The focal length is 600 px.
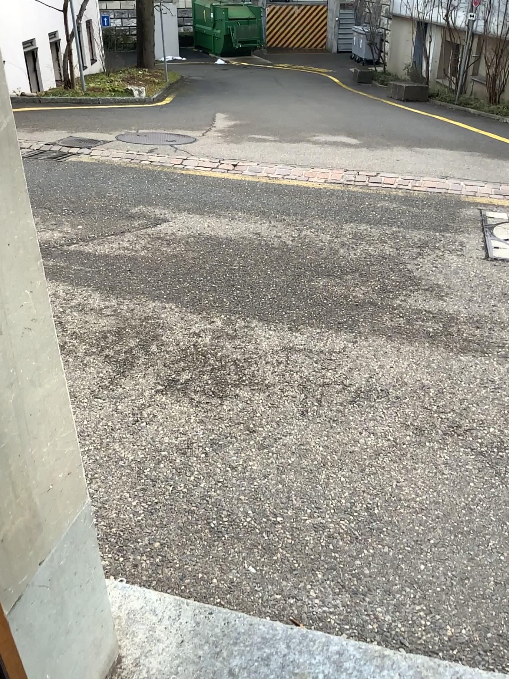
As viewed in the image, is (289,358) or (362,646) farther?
(289,358)

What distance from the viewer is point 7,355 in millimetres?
901

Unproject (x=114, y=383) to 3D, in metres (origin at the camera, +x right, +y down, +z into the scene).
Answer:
(-0.64, 0.20, 2.74)

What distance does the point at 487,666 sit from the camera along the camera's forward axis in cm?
162

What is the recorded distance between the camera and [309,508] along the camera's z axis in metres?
2.12

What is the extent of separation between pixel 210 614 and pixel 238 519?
0.48 meters

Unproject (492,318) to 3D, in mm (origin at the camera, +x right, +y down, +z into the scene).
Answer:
(1362, -118, 3438)

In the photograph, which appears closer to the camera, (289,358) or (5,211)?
(5,211)

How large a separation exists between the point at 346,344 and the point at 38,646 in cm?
228

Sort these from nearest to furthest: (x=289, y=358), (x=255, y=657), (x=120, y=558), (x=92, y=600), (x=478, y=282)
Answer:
(x=92, y=600)
(x=255, y=657)
(x=120, y=558)
(x=289, y=358)
(x=478, y=282)

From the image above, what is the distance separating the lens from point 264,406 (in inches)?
104

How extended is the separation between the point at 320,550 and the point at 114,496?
74 cm

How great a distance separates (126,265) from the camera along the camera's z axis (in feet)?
12.8

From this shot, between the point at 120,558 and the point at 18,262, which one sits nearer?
the point at 18,262

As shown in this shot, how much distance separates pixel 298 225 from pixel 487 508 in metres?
2.99

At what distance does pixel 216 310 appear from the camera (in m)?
3.41

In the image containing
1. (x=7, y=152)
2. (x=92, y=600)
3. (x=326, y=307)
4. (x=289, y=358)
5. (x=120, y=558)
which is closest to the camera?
(x=7, y=152)

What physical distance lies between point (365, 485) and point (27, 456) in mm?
1514

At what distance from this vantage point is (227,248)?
4.23 metres

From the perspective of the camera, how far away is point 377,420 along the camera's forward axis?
8.47 feet

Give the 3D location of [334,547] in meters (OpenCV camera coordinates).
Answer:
(0.26, 0.68, 1.97)

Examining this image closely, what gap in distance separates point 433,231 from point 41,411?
4194mm

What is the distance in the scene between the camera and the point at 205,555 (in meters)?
1.92
